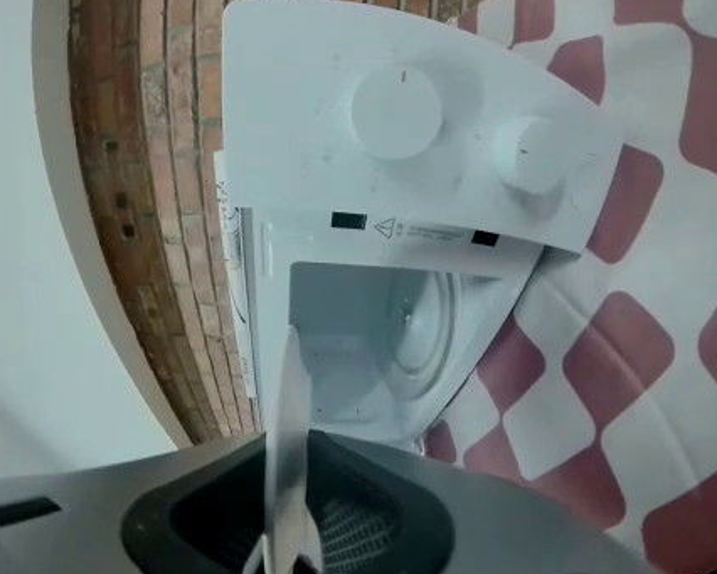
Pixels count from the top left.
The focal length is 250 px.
How far is point (372, 211) from point (340, 137)?
(a) 1.6 inches
(b) 0.7 inches
(c) 0.3 inches
-> (a)
Estimate the distance that separates point (280, 280) and point (261, 164).
(a) 3.5 inches
(b) 6.6 inches
-> (a)
Point (261, 164) or point (372, 211): which one is nearer the camera?
(a) point (372, 211)
(b) point (261, 164)
-> (b)
